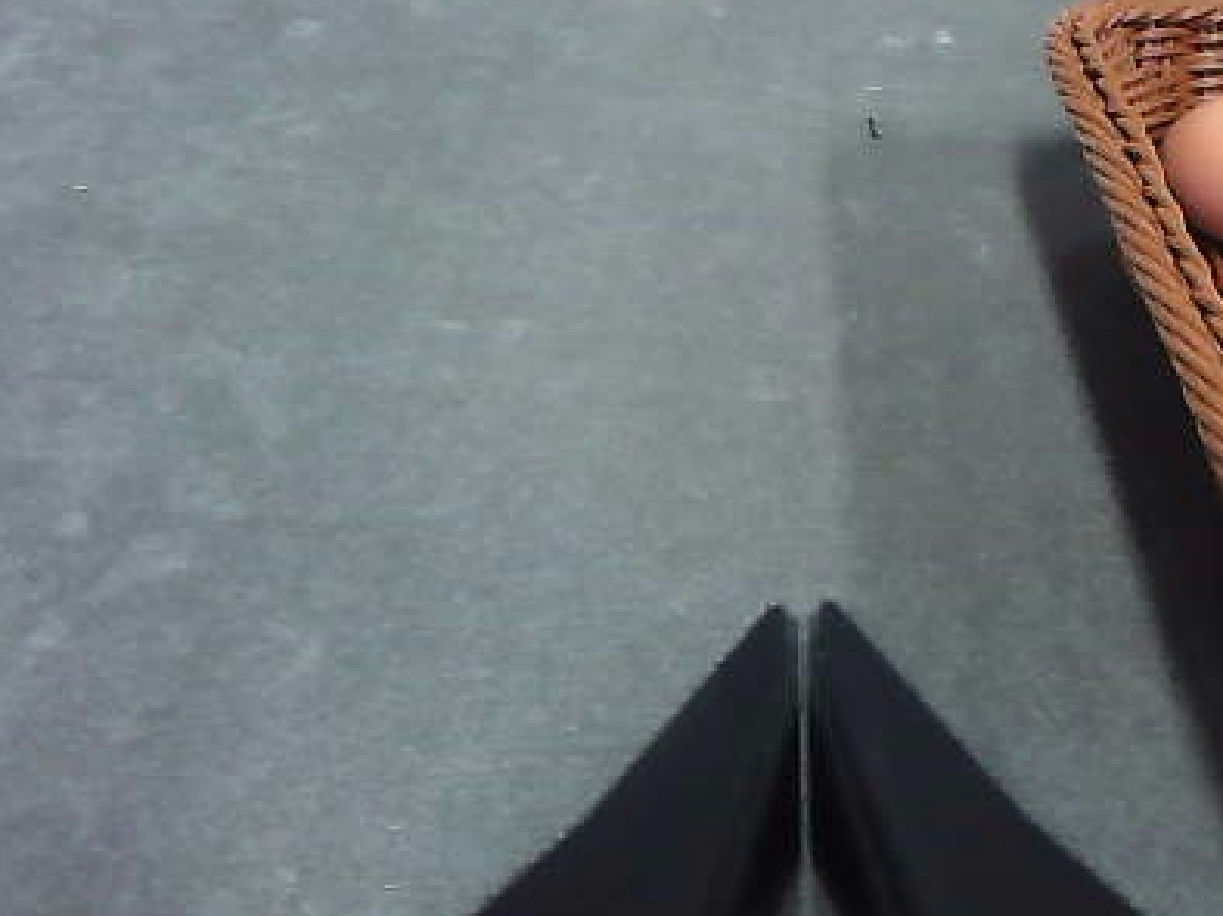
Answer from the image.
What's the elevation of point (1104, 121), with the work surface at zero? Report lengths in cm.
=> about 6.5 cm
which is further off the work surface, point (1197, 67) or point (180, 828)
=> point (1197, 67)
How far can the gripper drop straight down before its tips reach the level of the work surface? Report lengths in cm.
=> about 12.9 cm
